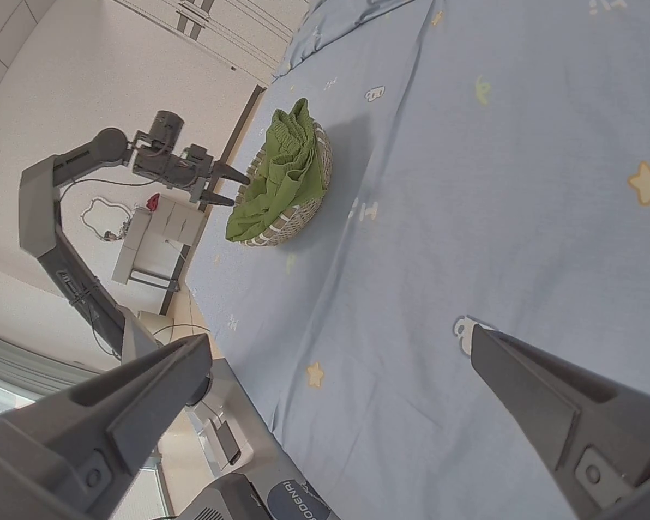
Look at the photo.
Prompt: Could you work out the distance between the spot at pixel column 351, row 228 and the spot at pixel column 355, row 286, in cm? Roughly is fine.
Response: 9 centimeters

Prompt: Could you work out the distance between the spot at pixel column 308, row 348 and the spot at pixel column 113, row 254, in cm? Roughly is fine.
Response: 338 centimeters

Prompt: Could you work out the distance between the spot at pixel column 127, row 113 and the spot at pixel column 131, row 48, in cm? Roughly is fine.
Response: 73 centimeters

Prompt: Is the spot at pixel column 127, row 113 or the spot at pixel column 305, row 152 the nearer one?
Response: the spot at pixel column 305, row 152

